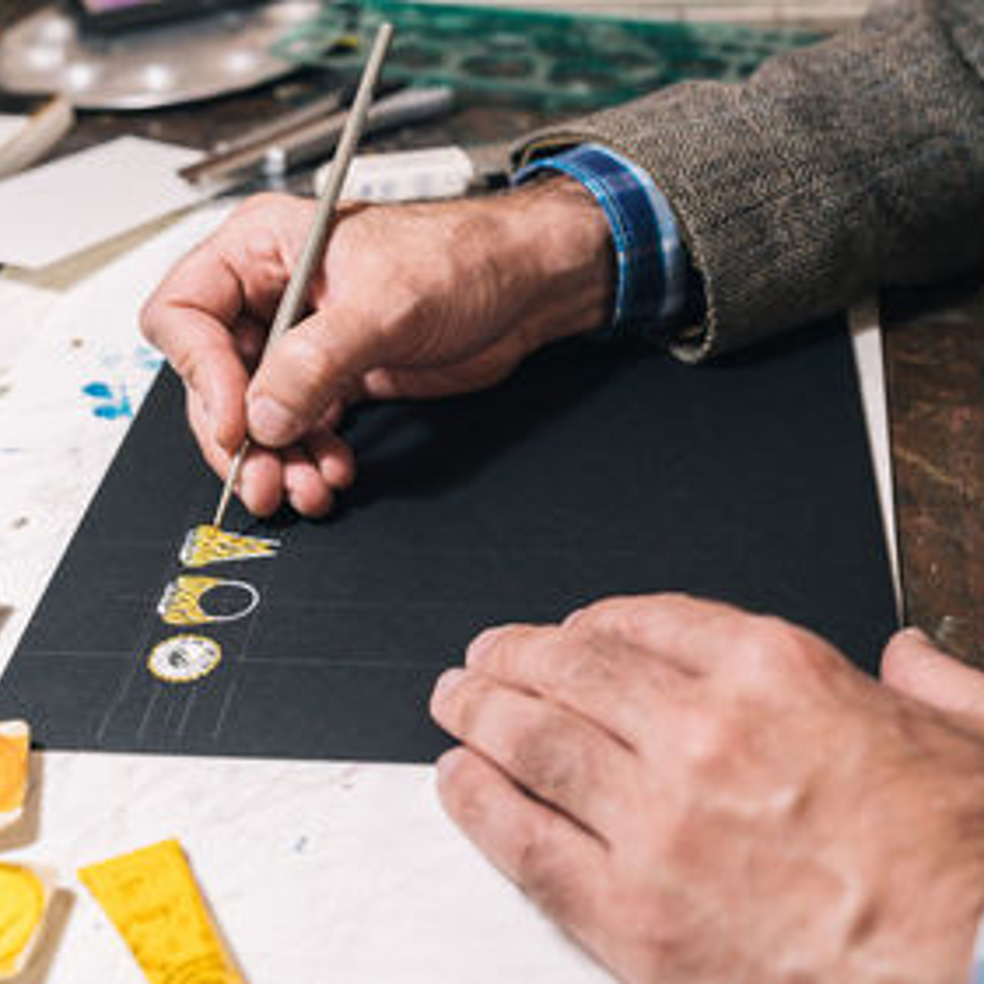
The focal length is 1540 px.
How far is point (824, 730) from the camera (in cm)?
34.0
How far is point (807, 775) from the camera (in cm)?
33.5
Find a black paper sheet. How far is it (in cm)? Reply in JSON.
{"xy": [463, 551], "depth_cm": 42.7}
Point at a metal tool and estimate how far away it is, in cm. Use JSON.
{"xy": [316, 229], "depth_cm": 47.4}
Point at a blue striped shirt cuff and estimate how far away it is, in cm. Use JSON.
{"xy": [632, 239], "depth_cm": 49.5}
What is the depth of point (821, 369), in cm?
48.6
